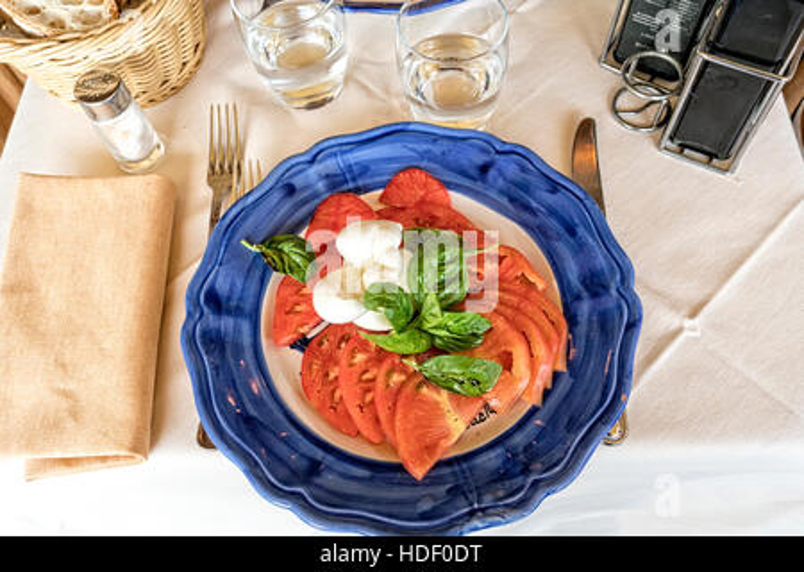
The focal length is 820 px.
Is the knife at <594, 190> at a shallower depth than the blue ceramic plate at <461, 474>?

no

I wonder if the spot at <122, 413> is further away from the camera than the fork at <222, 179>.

no

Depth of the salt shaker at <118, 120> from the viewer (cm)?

49.3

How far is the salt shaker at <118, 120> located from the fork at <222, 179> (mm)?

71

